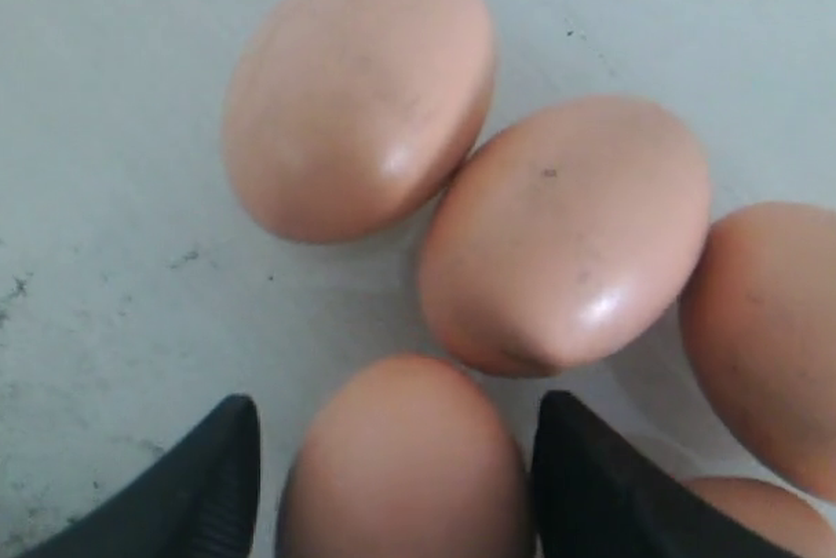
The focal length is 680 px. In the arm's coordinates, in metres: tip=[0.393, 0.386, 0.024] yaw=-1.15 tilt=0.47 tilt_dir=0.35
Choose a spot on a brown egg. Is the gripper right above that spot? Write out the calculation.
Brown egg: pixel (360, 94)
Where the gripper would land: (405, 442)
Offset right in the picture ≈ -0.010 m
Offset up in the picture ≈ 0.056 m
Picture right, in the arm's axes = (cos(yaw), sin(yaw)) = (cos(-1.15), sin(-1.15)) = (0.408, -0.913)
Picture up, in the arm's axes = (-sin(yaw), cos(yaw)) = (0.913, 0.408)
Move = offset right × picture right + offset up × picture up = -0.010 × (0.408, -0.913) + 0.056 × (0.913, 0.408) = (0.047, 0.032) m
Goal = tip + move = (0.393, 0.386) + (0.047, 0.032) = (0.440, 0.418) m
Length of the move = √(0.047² + 0.032²) = 0.057 m
Lined up (within 0.02 m)? 0.057 ≥ 0.02, so no
